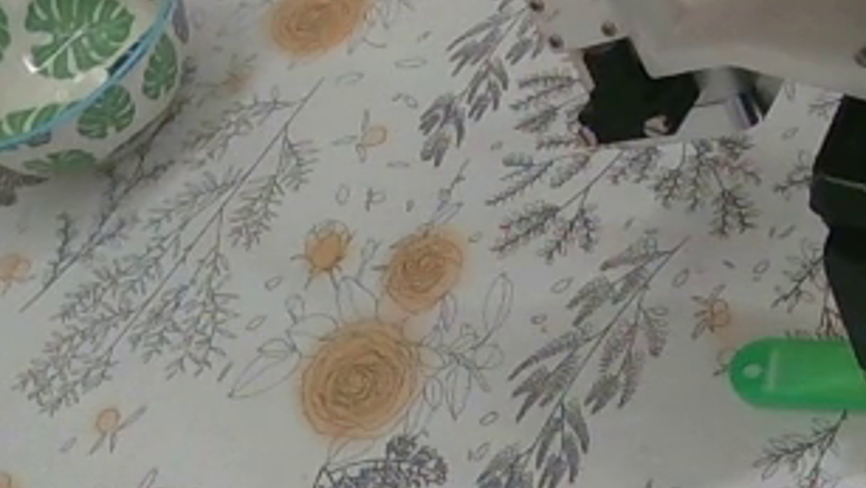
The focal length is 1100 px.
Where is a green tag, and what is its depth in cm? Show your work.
Position in the image: (779, 373)
Edges: (816, 339), (816, 410)
Size in pixels = 410 − 339 = 71 px
Actual size ≈ 1.9 cm
Depth = focal length × actual size ÷ size in pixels = 1100 × 1.9 ÷ 71 = 29.4 cm
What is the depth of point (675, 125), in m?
0.243
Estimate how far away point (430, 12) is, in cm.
42.4
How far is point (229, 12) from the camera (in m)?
0.459
